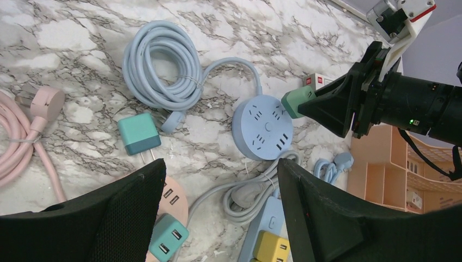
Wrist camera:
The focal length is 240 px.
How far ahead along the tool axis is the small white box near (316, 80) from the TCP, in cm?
About 28.9 cm.
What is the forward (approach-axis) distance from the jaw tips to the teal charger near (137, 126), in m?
About 0.112 m.
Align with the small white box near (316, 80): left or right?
Right.
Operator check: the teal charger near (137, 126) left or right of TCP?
Left.
